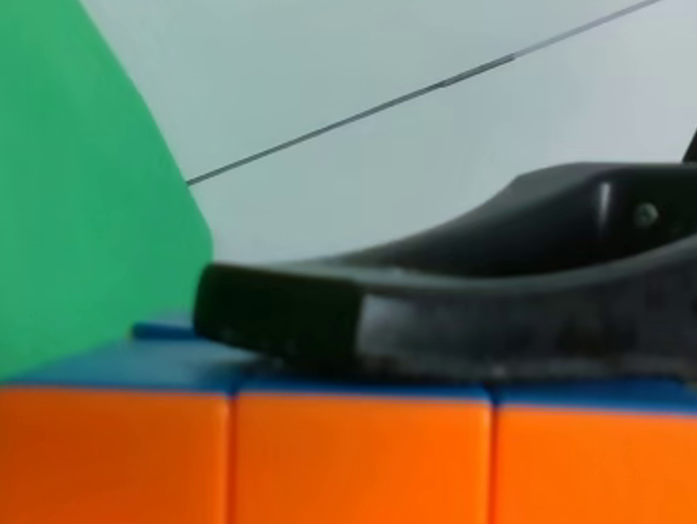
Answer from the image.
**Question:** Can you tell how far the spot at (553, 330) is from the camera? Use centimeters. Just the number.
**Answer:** 9.0

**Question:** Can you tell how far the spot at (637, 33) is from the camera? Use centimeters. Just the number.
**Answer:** 68.5

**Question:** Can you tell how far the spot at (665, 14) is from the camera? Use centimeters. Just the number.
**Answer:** 68.0

